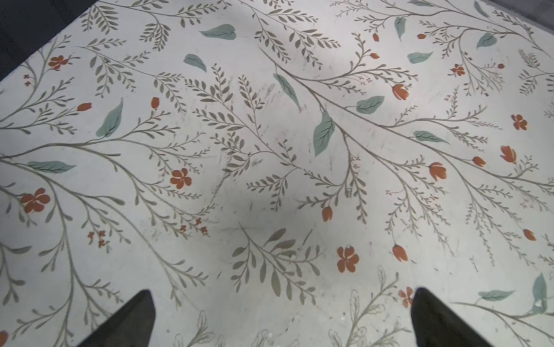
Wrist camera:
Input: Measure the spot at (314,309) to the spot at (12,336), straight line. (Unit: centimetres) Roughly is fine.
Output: The distance is about 17 cm.
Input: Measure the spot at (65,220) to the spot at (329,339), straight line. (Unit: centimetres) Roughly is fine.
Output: The distance is about 18 cm.
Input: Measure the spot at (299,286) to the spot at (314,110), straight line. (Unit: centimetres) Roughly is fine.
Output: The distance is about 13 cm.
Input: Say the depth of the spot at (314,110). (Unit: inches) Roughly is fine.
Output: Somewhere near 9 in.
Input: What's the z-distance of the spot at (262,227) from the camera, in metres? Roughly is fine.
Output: Estimated at 0.18 m.
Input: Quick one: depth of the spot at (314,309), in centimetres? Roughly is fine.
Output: I'd estimate 17 cm.
